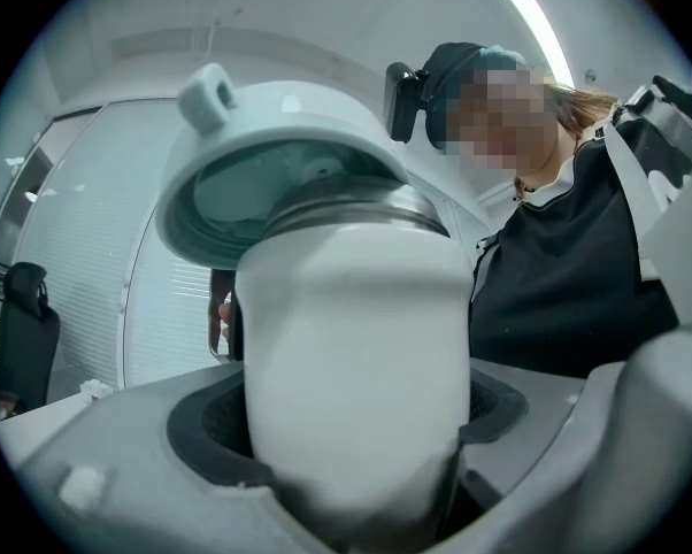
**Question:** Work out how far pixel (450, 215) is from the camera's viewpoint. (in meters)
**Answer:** 1.529m

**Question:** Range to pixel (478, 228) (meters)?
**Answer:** 1.841m

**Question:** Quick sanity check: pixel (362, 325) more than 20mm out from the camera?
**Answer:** yes

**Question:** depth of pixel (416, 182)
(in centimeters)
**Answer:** 137.3cm

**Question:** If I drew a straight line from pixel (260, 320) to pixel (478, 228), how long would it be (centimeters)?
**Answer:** 255.9cm

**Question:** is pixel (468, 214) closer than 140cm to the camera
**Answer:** no

